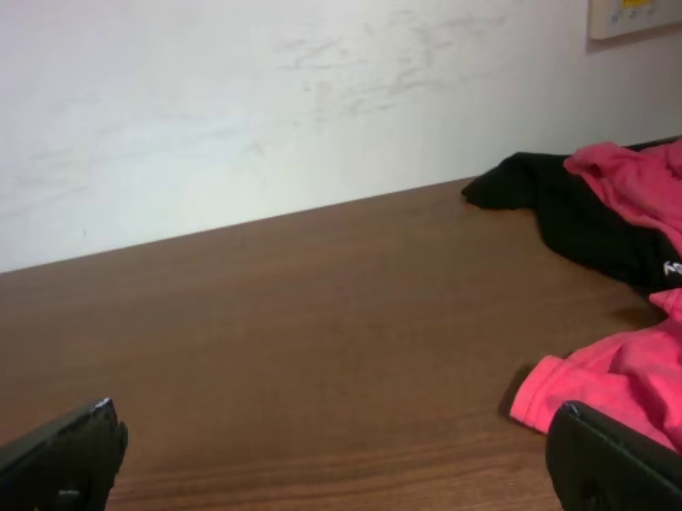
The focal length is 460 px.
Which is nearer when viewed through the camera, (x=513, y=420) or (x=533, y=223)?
(x=513, y=420)

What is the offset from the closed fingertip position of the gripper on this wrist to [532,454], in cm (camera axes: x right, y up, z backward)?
(11.0, -7.9, -16.7)

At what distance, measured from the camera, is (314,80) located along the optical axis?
0.550 meters

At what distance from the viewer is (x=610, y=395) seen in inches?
10.75

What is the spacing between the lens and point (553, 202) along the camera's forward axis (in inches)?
19.41

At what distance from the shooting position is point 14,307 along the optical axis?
1.806 feet

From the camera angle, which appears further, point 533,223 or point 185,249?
point 185,249

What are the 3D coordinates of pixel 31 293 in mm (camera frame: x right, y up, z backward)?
(-393, -48, -576)

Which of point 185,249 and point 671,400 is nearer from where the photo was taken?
point 671,400

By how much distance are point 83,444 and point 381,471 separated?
223 mm

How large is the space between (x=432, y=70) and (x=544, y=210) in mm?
214

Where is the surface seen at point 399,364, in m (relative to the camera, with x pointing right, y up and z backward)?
(0.044, -0.081, -0.345)

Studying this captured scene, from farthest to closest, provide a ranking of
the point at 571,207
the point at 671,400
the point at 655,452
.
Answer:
the point at 571,207 → the point at 671,400 → the point at 655,452

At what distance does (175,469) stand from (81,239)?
1.465 ft

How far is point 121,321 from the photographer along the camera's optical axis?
47.3 centimetres

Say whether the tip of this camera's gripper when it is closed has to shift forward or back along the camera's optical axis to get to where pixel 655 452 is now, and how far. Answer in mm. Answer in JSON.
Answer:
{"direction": "back", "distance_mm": 25}

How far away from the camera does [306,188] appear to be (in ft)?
2.017

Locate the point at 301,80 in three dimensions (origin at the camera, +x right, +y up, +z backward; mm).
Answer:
(-47, 210, -549)

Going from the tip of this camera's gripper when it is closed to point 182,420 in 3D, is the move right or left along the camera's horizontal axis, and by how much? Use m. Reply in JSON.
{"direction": "left", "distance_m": 0.115}

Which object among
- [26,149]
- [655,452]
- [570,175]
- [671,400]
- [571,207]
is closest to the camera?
[655,452]

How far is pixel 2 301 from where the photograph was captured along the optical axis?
1.868ft

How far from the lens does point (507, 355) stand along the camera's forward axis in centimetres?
33.1

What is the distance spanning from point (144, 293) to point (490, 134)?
0.467 m

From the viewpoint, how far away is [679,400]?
25.3cm

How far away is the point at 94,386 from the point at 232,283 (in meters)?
0.165

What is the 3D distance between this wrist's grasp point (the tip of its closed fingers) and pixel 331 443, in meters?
0.217

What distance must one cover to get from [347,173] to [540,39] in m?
0.278
